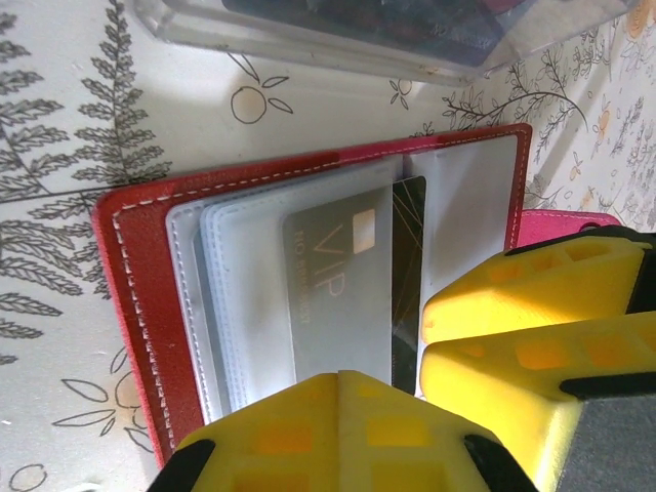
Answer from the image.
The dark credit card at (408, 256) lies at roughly 5.0 inches from the camera.
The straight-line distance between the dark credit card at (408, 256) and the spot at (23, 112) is 4.0 inches.
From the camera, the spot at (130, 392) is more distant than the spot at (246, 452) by 1.0 inches.
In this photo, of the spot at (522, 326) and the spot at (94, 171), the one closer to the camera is the spot at (94, 171).
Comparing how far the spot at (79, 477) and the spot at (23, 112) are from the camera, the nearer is the spot at (23, 112).
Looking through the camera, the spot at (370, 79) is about 4.2 inches away.
